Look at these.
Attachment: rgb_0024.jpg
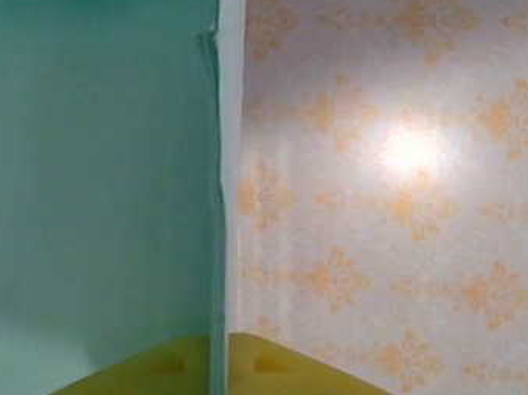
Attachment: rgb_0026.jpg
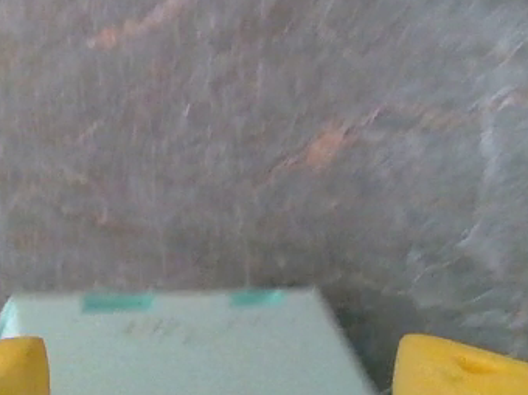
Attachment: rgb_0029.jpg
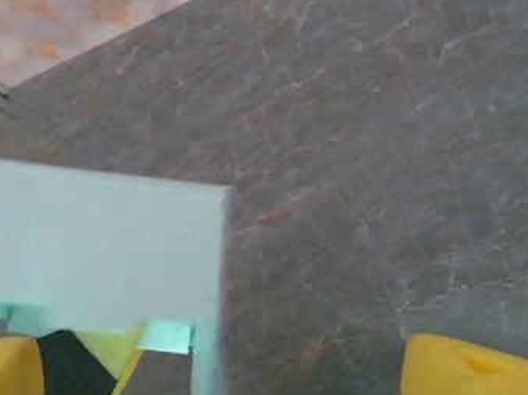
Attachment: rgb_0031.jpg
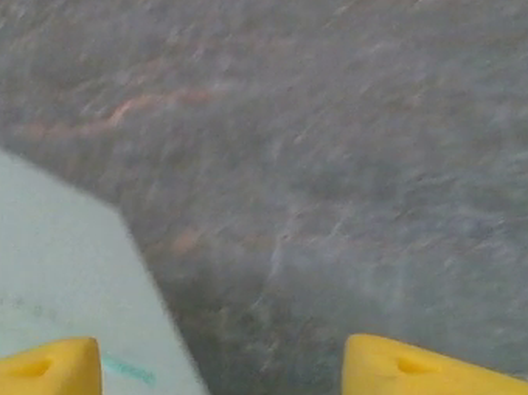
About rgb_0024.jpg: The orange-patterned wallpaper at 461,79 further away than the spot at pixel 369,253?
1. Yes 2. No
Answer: 2
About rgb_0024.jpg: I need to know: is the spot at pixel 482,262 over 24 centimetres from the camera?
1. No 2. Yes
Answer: 2
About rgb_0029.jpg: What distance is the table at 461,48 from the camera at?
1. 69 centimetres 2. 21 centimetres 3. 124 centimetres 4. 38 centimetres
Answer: 4
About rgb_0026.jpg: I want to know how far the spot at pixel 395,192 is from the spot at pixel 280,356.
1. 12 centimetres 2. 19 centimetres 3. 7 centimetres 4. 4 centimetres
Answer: 3
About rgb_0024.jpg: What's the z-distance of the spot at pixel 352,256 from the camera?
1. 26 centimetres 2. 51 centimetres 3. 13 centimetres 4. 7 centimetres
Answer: 2
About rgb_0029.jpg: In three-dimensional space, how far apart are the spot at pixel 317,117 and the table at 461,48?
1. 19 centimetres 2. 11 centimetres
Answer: 2
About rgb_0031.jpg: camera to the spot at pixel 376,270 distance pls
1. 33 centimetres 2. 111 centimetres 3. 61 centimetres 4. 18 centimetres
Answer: 1
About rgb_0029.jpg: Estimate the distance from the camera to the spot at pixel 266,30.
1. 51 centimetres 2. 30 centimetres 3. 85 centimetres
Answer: 1
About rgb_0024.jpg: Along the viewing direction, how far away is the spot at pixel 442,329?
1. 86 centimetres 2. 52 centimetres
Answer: 2
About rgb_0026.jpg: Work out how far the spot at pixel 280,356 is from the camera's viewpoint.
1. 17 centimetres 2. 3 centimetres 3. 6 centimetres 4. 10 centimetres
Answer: 1
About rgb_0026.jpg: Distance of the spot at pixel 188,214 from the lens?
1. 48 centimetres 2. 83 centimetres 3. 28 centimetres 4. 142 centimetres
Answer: 3
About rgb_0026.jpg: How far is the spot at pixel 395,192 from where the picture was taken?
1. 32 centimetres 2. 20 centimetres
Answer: 2
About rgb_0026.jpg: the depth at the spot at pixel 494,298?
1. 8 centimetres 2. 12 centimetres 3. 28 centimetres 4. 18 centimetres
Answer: 4
